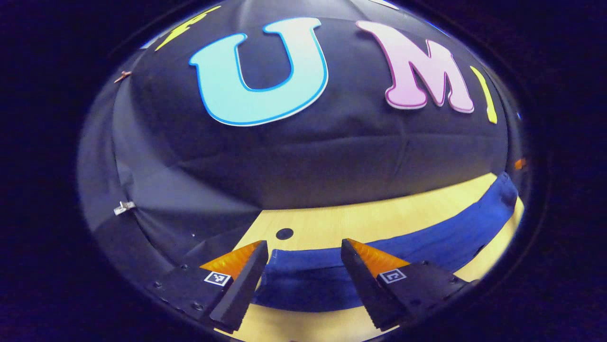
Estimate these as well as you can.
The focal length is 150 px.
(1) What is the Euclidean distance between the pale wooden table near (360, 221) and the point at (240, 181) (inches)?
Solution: 14.8 inches
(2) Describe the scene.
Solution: A gripper with two dark jaws and orange inner parts reaches over a pale wooden table where a dark blue piece of fabric lies. Behind the table hangs a black cloth with large colourful letters on it, including a light blue U and a pink M. The view is a round fisheye image with dark edges.
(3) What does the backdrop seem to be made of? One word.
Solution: Fabric
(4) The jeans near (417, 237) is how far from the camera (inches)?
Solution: 10.3 inches
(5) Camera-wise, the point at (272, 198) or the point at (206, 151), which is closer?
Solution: the point at (206, 151)
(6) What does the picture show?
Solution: A fisheye view of a gripper over a folded blue cloth item on a light wooden table, with a black backdrop bearing colourful letters behind it.
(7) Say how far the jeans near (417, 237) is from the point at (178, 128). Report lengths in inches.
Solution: 28.9 inches
